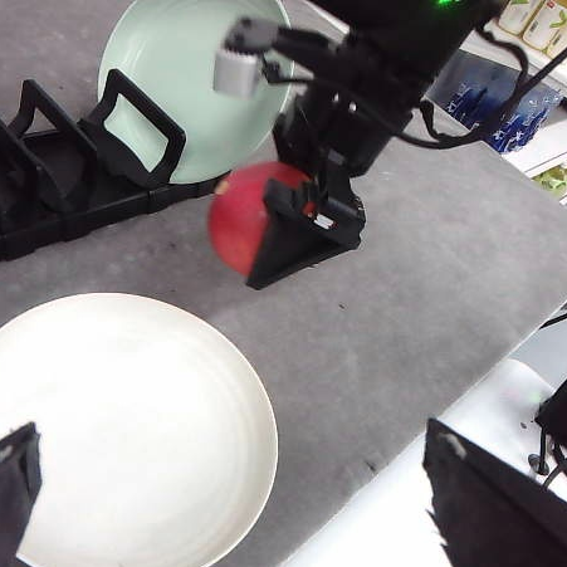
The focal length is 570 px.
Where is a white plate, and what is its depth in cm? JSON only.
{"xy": [151, 411], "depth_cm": 39.6}
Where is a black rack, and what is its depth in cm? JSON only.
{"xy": [32, 191], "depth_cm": 42.7}
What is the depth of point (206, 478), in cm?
37.5
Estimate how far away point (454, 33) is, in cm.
31.3
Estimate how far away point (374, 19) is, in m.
0.315
